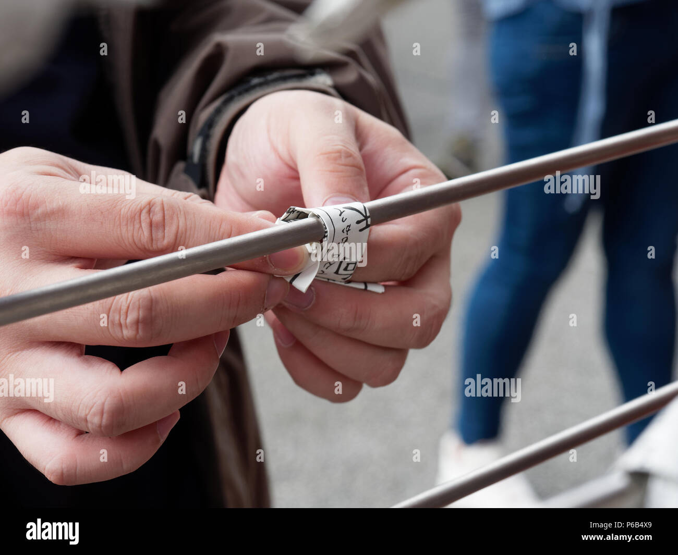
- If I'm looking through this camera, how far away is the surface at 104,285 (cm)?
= 49.8
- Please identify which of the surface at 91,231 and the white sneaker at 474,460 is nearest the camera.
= surface at 91,231
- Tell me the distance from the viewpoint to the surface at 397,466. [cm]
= 150.3
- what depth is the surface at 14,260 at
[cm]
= 53.0
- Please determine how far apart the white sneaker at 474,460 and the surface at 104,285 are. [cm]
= 95.3
